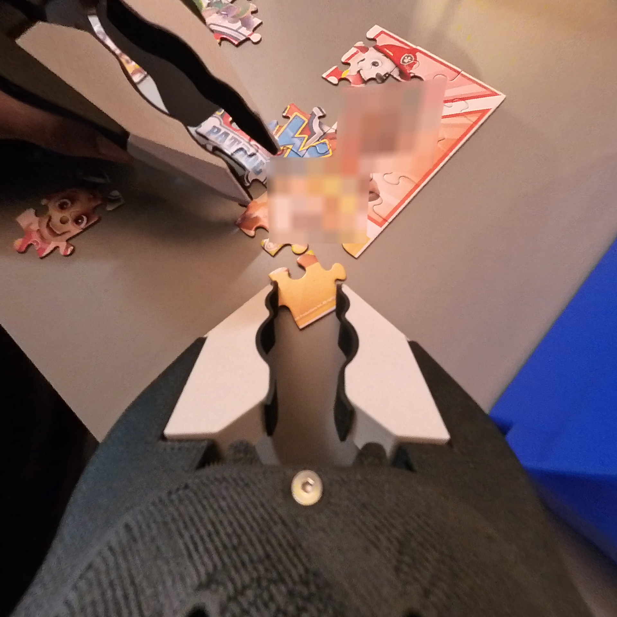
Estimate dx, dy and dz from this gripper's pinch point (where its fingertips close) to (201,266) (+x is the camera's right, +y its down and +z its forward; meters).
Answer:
(-0.069, -0.013, 0.014)

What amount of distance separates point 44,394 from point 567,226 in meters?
0.361

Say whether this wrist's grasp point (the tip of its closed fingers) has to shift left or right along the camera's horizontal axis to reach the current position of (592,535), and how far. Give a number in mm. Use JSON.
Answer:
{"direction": "right", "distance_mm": 101}

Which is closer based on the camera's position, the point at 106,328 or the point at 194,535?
the point at 194,535

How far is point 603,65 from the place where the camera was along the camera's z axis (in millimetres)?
186

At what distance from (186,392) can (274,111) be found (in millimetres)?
210

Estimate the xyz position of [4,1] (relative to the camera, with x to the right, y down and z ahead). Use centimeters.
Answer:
(-11.4, -11.5, 9.7)

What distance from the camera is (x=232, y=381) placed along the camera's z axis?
76 millimetres

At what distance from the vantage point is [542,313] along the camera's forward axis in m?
0.148

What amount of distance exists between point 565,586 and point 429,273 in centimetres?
13.7

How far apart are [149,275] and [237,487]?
0.157 metres

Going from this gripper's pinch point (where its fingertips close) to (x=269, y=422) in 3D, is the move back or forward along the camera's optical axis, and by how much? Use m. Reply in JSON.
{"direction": "back", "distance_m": 0.078}

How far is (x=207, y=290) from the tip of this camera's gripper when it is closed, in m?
0.064

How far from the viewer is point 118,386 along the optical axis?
151mm

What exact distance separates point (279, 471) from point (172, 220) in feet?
0.580

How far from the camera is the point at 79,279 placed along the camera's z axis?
16.9 cm

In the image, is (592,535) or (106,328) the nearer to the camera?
(592,535)

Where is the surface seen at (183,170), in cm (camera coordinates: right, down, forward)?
(-6.5, -7.2, 13.5)

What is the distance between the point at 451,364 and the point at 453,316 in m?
0.028

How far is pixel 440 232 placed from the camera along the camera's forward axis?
164 millimetres

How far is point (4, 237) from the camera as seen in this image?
17.9 cm

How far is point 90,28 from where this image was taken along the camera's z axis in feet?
0.412

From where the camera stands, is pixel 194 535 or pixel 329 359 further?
pixel 329 359

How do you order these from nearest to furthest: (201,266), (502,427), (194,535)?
(194,535) → (502,427) → (201,266)

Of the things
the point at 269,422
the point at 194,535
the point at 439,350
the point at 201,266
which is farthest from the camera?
the point at 201,266

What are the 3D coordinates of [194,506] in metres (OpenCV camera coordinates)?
(-0.021, 0.036, 0.047)

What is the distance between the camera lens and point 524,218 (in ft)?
0.532
